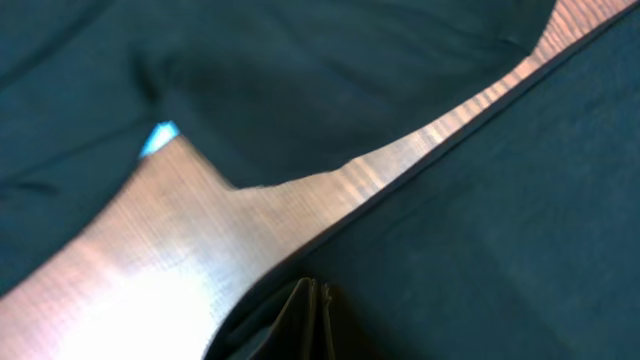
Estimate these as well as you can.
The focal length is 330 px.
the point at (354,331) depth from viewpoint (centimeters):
6.4
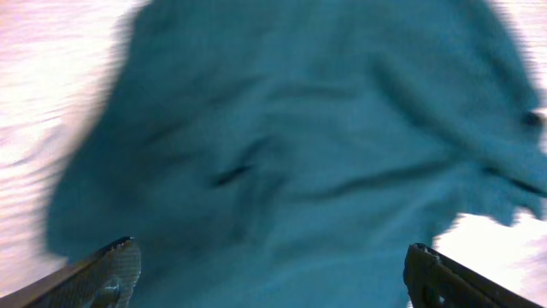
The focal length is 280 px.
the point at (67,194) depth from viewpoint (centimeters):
20.5
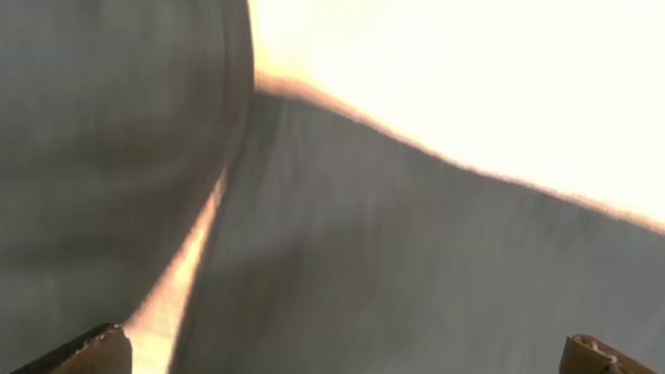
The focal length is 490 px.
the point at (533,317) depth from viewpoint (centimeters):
23.4
